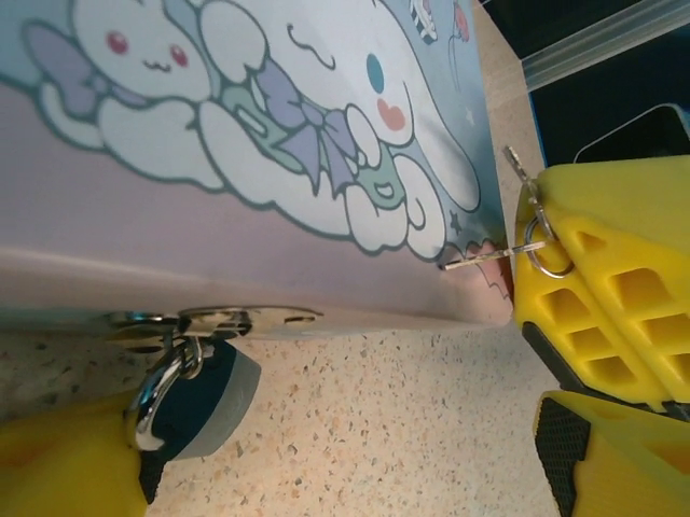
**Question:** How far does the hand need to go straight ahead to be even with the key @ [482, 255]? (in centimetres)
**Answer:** 1.9

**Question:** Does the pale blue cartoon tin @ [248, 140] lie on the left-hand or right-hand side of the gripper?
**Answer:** left

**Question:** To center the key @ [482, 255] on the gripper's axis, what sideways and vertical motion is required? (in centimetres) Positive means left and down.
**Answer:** (-3.0, -3.0)

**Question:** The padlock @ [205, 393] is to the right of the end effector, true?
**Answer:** no

